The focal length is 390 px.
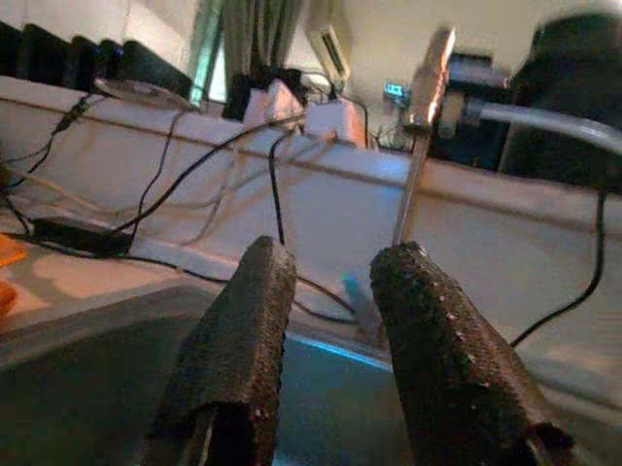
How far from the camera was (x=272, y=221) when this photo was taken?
21.39 inches

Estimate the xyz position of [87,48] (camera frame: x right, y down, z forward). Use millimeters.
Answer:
(-408, -334, 713)

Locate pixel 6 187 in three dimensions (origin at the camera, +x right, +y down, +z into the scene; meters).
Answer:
(-0.516, -0.072, 0.661)

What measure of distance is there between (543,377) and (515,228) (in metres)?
0.18

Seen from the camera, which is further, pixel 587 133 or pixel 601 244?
pixel 601 244

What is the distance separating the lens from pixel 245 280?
3.23 inches

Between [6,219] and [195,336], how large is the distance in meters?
0.74

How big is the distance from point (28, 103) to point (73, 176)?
156 millimetres

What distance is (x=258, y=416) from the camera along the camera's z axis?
57 millimetres

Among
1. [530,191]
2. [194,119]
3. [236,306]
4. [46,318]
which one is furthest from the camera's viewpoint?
[194,119]

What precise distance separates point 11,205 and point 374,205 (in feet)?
1.93

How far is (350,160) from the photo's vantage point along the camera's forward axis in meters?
0.51

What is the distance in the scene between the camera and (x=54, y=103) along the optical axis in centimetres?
64.0

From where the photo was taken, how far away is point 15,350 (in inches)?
11.48

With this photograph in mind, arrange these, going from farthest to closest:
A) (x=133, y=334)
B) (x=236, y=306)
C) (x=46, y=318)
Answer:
(x=133, y=334) > (x=46, y=318) > (x=236, y=306)

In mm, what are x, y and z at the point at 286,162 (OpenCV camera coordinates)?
(-33, -91, 529)

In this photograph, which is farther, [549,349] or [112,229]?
[112,229]

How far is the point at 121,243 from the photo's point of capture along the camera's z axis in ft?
1.91

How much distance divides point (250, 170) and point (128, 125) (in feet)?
0.71

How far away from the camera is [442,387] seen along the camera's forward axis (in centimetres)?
6.3

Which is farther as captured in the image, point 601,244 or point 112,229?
point 112,229

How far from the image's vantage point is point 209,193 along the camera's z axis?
1.853 ft

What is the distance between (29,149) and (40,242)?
0.711 ft
